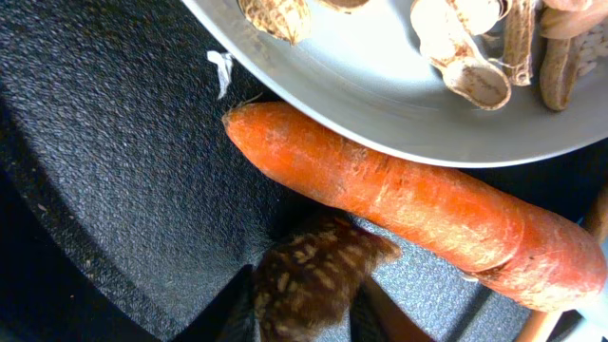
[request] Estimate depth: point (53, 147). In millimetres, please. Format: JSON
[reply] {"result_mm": 79}
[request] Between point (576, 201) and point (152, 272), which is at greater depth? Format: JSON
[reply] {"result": "point (576, 201)"}
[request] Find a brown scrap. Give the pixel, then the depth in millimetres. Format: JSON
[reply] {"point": [309, 275], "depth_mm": 79}
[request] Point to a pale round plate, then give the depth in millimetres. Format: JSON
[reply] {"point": [380, 104], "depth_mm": 81}
